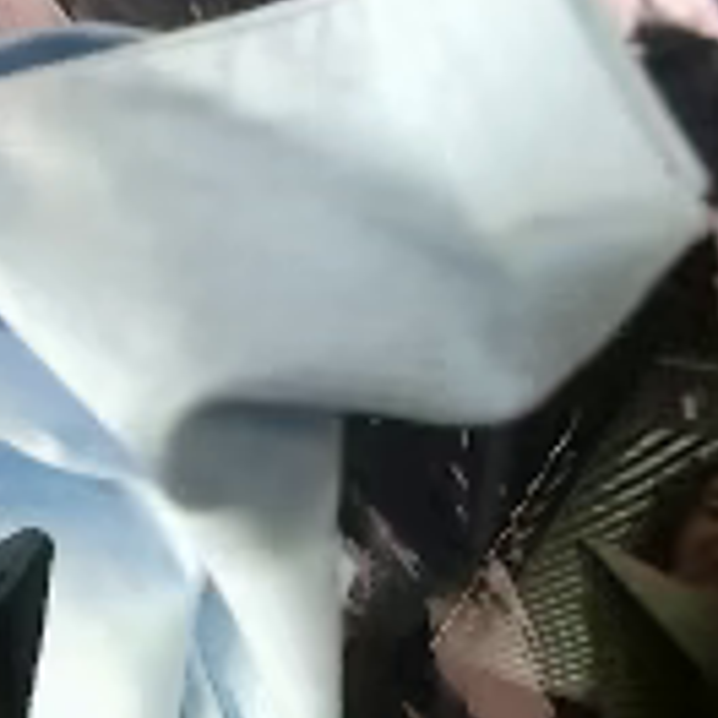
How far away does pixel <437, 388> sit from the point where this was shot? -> 19 cm
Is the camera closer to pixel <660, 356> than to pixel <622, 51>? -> Nope
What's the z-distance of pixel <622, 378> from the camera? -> 20 cm
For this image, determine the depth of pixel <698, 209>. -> 18 cm
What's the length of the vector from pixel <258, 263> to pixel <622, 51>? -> 6 cm
